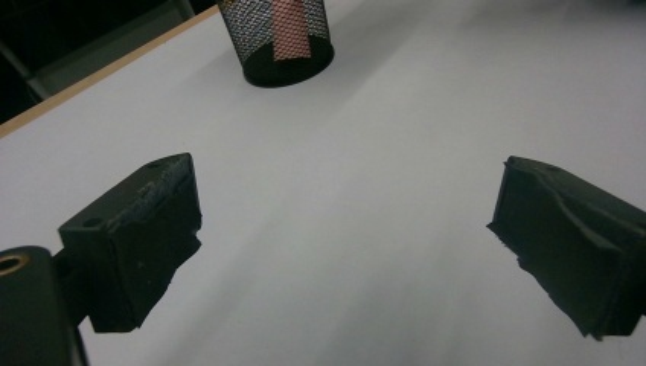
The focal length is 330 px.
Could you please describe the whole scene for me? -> The view looks down on a pale, mostly bare tabletop with a light brown edge at the upper left. A dark mesh container with a reddish strip stands near the top, partly cut off by the frame. Two dark gripper fingers with ragged edges reach in from the left and right.
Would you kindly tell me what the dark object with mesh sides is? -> It looks like a mesh holder, such as a pen cup.
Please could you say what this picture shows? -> It shows an open gripper over a pale tabletop, with a dark mesh container near the top of the view.
In this image, is the cup seen at 278,38 over 200 mm away from the camera? -> Yes.
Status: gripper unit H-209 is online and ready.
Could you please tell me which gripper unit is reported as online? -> Unit H-209.
